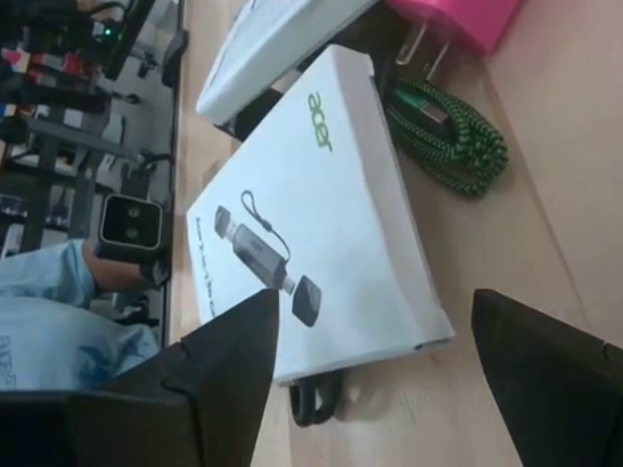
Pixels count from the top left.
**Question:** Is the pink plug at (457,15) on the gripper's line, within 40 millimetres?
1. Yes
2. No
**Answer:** 2

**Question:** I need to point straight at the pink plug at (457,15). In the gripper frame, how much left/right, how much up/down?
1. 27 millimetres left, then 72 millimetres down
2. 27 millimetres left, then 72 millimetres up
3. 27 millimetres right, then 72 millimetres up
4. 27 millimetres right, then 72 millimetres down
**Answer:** 3

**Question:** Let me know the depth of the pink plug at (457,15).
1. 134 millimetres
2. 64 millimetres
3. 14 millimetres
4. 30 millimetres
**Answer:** 1

